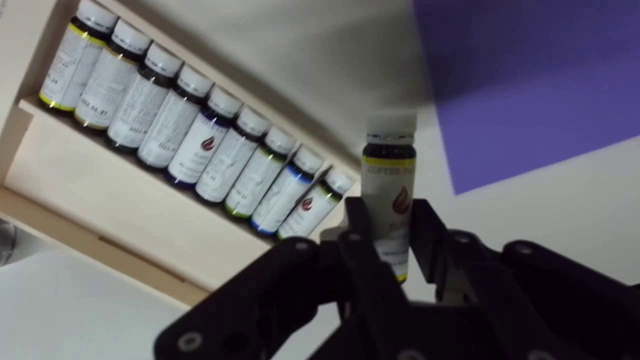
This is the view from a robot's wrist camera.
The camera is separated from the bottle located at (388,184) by 0.16 m.
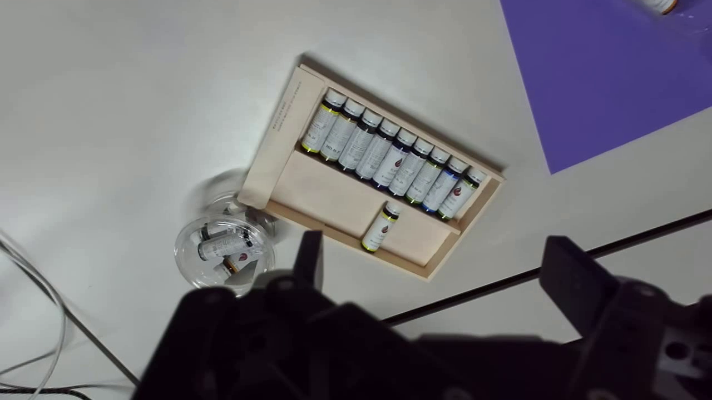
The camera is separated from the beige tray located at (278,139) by 0.47 m.
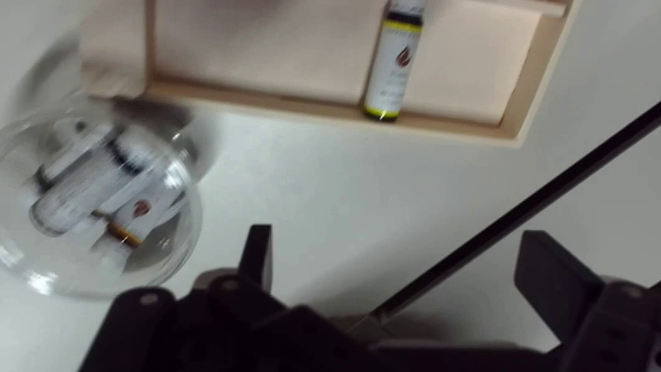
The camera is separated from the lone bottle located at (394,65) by 0.28 m.
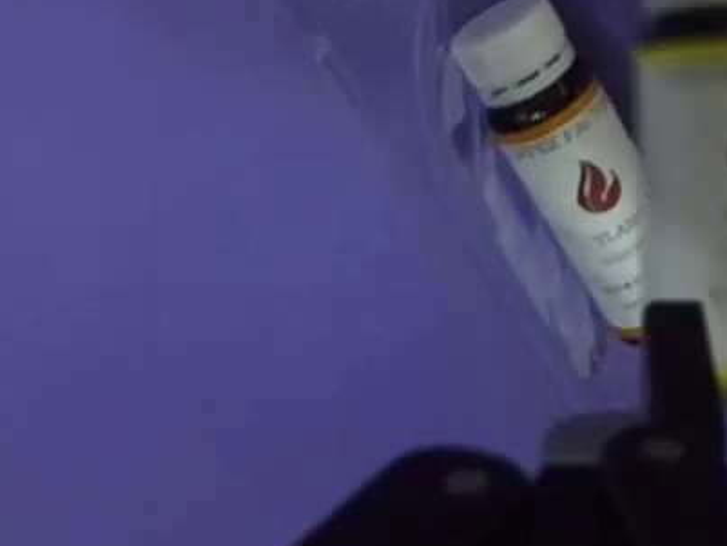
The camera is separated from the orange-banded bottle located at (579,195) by 0.25 m.
